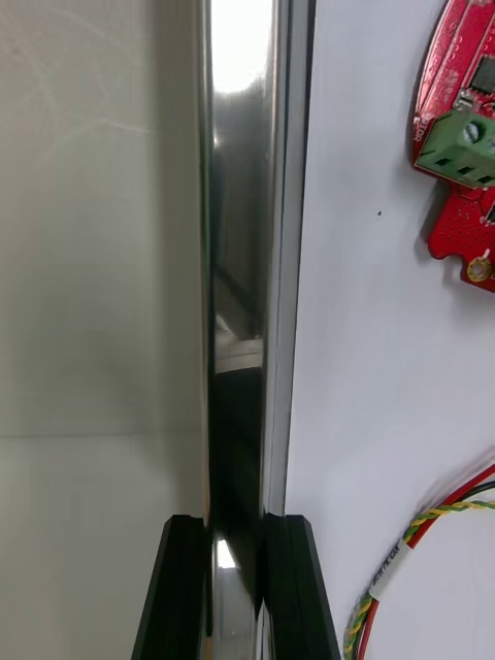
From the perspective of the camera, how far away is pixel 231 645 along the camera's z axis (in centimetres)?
9.5

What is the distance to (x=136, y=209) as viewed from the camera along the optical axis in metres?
0.100

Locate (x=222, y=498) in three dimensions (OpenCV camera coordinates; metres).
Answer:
(-0.003, 0.035, 0.085)

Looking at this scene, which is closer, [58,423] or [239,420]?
[239,420]

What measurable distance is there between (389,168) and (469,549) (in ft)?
0.473

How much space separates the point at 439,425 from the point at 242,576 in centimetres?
8.0

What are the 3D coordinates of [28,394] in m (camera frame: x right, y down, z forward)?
(-0.057, 0.018, 0.110)

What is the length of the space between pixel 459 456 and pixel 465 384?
2.8 centimetres

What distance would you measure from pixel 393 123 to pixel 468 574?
168 mm

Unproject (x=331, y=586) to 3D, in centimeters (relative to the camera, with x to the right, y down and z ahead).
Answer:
(3.4, 9.5, 14.9)

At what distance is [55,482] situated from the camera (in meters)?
0.120

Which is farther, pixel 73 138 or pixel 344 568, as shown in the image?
pixel 344 568

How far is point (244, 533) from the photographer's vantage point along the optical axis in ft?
0.286

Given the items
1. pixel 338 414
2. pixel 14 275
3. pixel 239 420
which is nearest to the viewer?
pixel 239 420

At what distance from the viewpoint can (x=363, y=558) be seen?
147mm

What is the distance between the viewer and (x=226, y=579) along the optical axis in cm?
9.0

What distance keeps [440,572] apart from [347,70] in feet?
0.576

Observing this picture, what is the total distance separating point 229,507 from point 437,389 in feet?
0.258

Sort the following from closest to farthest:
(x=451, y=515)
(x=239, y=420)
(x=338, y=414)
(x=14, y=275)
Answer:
1. (x=239, y=420)
2. (x=14, y=275)
3. (x=338, y=414)
4. (x=451, y=515)

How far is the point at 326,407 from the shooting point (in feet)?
0.403

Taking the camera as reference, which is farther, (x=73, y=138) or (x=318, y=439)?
(x=318, y=439)

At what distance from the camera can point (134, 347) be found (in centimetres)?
11.1

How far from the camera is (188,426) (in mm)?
120
